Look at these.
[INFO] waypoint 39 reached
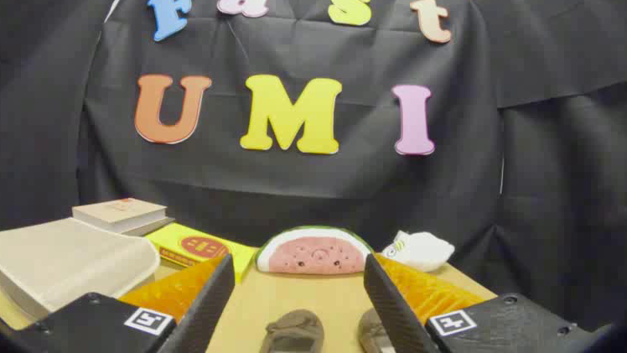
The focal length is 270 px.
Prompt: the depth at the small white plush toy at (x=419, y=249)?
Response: 64.1 cm

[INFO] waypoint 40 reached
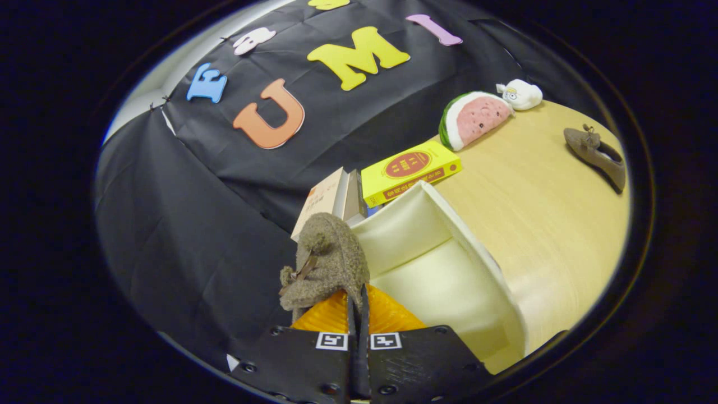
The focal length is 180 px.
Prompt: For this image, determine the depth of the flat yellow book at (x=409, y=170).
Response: 45.2 cm

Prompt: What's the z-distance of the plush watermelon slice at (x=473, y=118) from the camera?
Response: 39.1 cm

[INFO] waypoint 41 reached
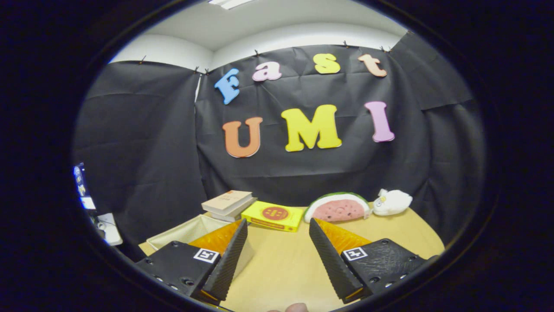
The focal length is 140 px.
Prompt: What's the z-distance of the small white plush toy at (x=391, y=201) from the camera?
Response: 44.1 cm

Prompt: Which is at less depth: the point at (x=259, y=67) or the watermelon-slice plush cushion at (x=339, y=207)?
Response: The watermelon-slice plush cushion at (x=339, y=207)

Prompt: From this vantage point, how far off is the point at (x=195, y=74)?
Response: 91.9 cm

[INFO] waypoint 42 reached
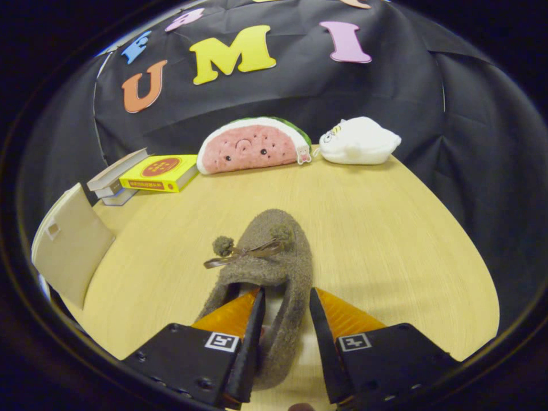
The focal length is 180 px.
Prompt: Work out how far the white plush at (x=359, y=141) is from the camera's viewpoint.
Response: 34.9 cm

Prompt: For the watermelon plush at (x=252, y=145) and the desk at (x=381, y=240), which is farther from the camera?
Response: The watermelon plush

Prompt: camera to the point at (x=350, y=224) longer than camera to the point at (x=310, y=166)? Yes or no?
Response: No

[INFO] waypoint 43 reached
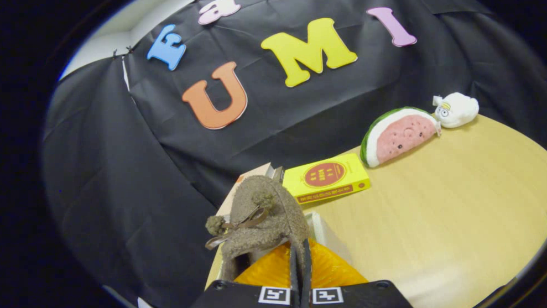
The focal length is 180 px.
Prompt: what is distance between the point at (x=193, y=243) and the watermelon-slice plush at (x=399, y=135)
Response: 110.2 cm

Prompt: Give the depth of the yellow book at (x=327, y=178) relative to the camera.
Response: 50.4 cm

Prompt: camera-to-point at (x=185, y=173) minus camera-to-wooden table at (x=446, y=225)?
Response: 76.4 cm

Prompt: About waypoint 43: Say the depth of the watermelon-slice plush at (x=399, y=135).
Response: 43.9 cm

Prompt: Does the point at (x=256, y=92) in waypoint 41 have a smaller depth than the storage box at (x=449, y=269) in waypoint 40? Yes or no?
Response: No

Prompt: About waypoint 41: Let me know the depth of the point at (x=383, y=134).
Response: 70.7 cm

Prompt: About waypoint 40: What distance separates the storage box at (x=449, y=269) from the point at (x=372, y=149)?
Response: 64.1 cm

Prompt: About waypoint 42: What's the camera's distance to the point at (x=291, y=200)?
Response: 31.0 cm

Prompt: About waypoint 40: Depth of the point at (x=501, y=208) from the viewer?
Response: 26.5 cm

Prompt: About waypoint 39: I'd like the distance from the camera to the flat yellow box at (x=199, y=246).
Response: 63.4 cm

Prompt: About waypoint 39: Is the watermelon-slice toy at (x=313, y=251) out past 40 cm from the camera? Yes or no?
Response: Yes

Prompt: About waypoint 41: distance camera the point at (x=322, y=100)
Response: 79.9 cm

